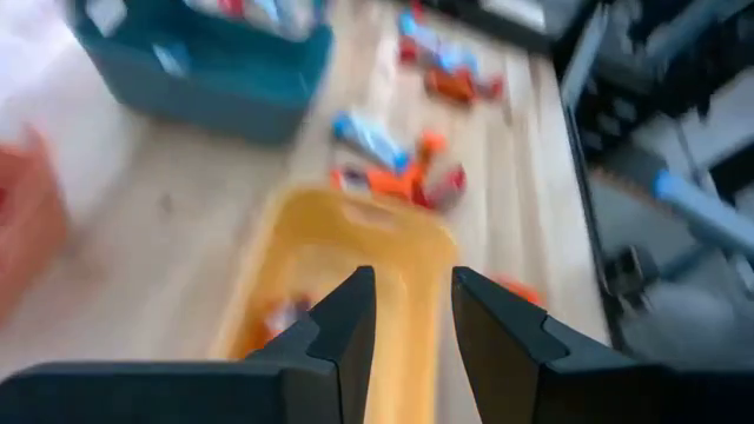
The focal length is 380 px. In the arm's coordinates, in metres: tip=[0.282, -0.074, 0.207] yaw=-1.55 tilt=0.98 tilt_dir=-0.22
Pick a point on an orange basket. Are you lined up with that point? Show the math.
Orange basket: at (32, 212)
Spot straight below the gripper: (297, 395)
Gap right in the image ≈ -0.180 m
Gap up in the image ≈ 0.085 m
Image right, in the arm's axes = (cos(yaw), sin(yaw)) = (cos(-1.55), sin(-1.55)) = (0.021, -1.000)
Image up, in the arm's axes = (-sin(yaw), cos(yaw)) = (1.000, 0.021)
Move = gap right * image right + gap up * image up = -0.180 * (0.021, -1.000) + 0.085 * (1.000, 0.021) = (0.081, 0.182) m
Goal = tip + move = (0.282, -0.074) + (0.081, 0.182) = (0.363, 0.108) m
Distance to move = sqrt(0.081^2 + 0.182^2) = 0.199 m
Lined up (within 0.02 m)? 0.199 >= 0.02, so no
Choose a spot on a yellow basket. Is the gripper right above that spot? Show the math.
Yellow basket: at (331, 231)
Spot straight below the gripper: (297, 395)
Gap right in the image ≈ 0.009 m
Gap up in the image ≈ 0.123 m
Image right, in the arm's axes = (cos(yaw), sin(yaw)) = (cos(-1.55), sin(-1.55)) = (0.021, -1.000)
Image up, in the arm's axes = (-sin(yaw), cos(yaw)) = (1.000, 0.021)
Move = gap right * image right + gap up * image up = 0.009 * (0.021, -1.000) + 0.123 * (1.000, 0.021) = (0.123, -0.006) m
Goal = tip + move = (0.282, -0.074) + (0.123, -0.006) = (0.405, -0.080) m
Distance to move = sqrt(0.123^2 + (-0.006)^2) = 0.123 m
Lined up (within 0.02 m)? 0.123 >= 0.02, so no
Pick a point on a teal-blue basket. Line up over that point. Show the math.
Teal-blue basket: at (242, 94)
Spot straight below the gripper: (297, 395)
Gap right in the image ≈ -0.083 m
Gap up in the image ≈ 0.213 m
Image right, in the arm's axes = (cos(yaw), sin(yaw)) = (cos(-1.55), sin(-1.55)) = (0.021, -1.000)
Image up, in the arm's axes = (-sin(yaw), cos(yaw)) = (1.000, 0.021)
Move = gap right * image right + gap up * image up = -0.083 * (0.021, -1.000) + 0.213 * (1.000, 0.021) = (0.211, 0.087) m
Goal = tip + move = (0.282, -0.074) + (0.211, 0.087) = (0.493, 0.013) m
Distance to move = sqrt(0.211^2 + 0.087^2) = 0.228 m
Lined up before moving (within 0.02 m)? 0.228 >= 0.02, so no
